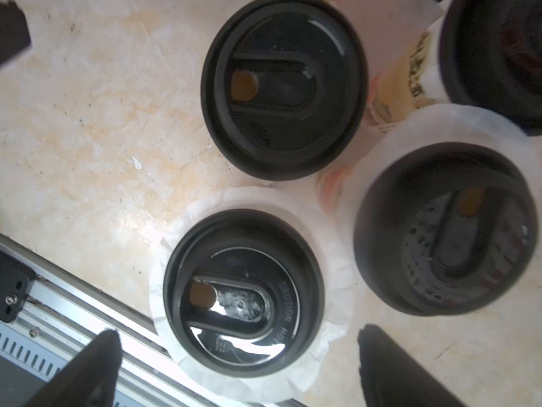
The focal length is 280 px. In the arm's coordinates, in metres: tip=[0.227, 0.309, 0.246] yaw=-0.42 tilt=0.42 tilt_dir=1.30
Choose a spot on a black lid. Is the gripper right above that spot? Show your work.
Black lid: pixel (244, 293)
Where the gripper would land: (244, 293)
Gap right in the picture ~ 0.000 m
Gap up in the picture ~ -0.001 m
Picture right, in the arm's axes = (cos(yaw), sin(yaw)) = (cos(-0.42), sin(-0.42)) = (0.913, -0.408)
Picture up, in the arm's axes = (-sin(yaw), cos(yaw)) = (0.408, 0.913)
Move = gap right * picture right + gap up * picture up = 0.000 * (0.913, -0.408) + (-0.001) * (0.408, 0.913) = (0.000, -0.001) m
Target = tip + move = (0.227, 0.309) + (0.000, -0.001) = (0.227, 0.308) m
Length of the move = sqrt(0.000**2 + (-0.001)**2) = 0.001 m
Lined up (within 0.02 m)? 0.001 < 0.02, so yes
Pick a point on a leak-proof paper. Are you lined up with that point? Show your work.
Leak-proof paper: pixel (215, 384)
Where the gripper would land: (244, 293)
Gap right in the picture ~ -0.016 m
Gap up in the picture ~ -0.059 m
Picture right, in the arm's axes = (cos(yaw), sin(yaw)) = (cos(-0.42), sin(-0.42)) = (0.913, -0.408)
Picture up, in the arm's axes = (-sin(yaw), cos(yaw)) = (0.408, 0.913)
Move = gap right * picture right + gap up * picture up = -0.016 * (0.913, -0.408) + (-0.059) * (0.408, 0.913) = (-0.039, -0.047) m
Target = tip + move = (0.227, 0.309) + (-0.039, -0.047) = (0.188, 0.262) m
Length of the move = sqrt((-0.039)**2 + (-0.047)**2) = 0.061 m
Lined up (within 0.02 m)? 0.061 >= 0.02, so no
